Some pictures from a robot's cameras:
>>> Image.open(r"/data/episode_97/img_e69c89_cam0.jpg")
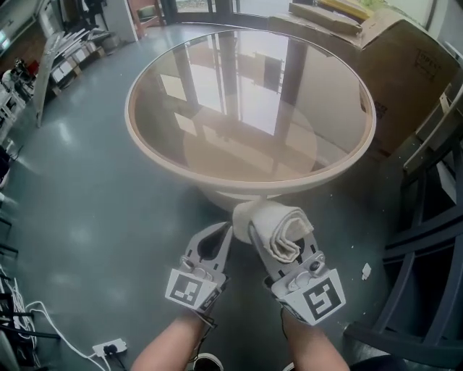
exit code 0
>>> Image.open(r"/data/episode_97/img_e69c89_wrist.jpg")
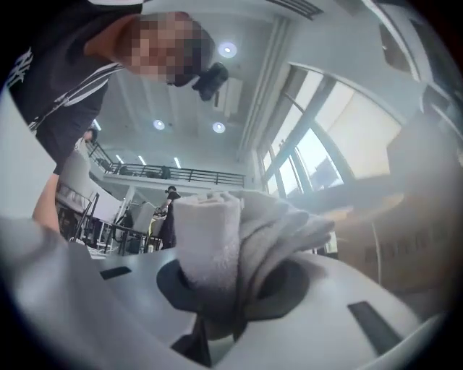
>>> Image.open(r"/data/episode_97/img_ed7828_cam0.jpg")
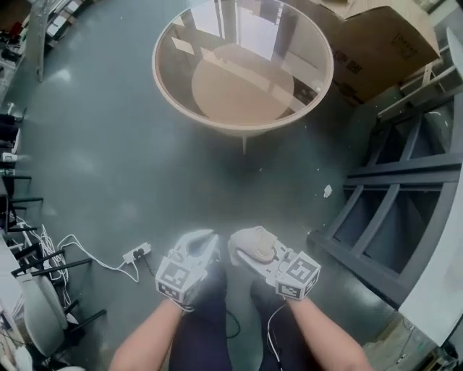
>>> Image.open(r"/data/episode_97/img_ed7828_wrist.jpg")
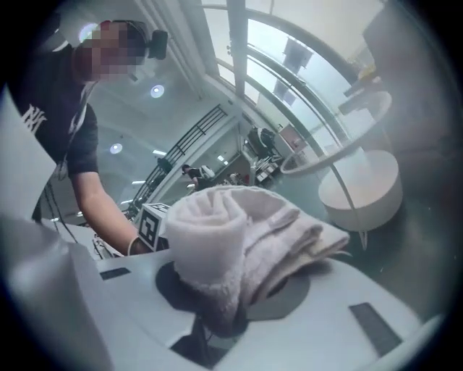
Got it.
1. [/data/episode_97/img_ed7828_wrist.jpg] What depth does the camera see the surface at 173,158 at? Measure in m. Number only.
4.72
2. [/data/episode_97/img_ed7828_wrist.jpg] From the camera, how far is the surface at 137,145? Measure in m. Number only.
4.38
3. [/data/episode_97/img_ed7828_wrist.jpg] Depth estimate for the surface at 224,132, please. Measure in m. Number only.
4.25
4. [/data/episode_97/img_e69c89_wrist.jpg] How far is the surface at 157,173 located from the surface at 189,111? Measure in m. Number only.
3.40
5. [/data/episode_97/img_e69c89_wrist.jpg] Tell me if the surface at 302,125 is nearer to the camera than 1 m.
no
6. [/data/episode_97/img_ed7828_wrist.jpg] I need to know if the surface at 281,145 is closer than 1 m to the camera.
no
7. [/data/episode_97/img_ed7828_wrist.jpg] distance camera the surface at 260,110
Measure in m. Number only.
2.99
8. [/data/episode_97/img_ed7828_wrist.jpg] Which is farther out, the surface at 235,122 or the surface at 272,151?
surface at 235,122
